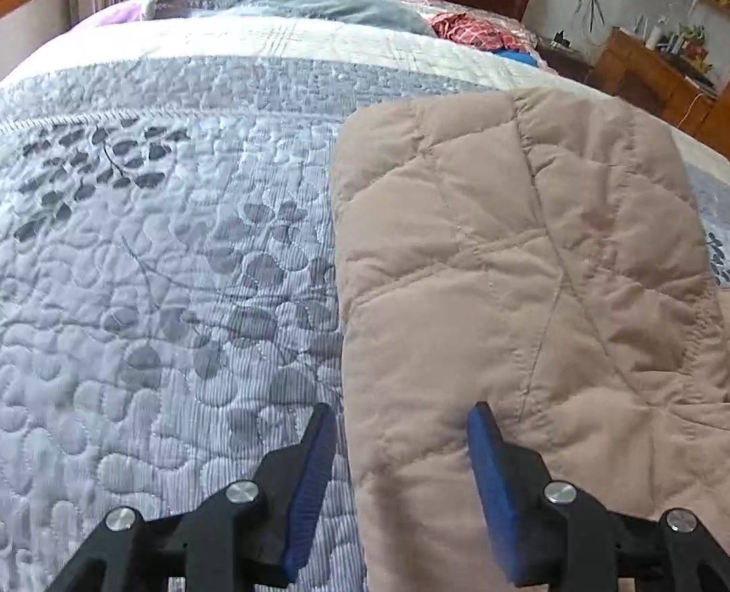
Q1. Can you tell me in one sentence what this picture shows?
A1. A robot gripper with two dark fingers is over a bed with a grey-blue leaf-patterned quilt, where a folded beige quilted item lies, with more fabrics and wooden furniture in the background.

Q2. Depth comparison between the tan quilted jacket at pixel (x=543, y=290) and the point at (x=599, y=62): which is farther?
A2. the point at (x=599, y=62)

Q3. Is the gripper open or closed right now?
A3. The gripper is open.

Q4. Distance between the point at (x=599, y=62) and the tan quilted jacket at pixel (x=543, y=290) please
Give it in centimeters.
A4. 316 cm

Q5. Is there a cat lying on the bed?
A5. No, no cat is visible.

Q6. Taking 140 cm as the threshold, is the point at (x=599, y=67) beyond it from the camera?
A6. yes

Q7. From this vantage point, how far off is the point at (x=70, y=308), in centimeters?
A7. 20 cm

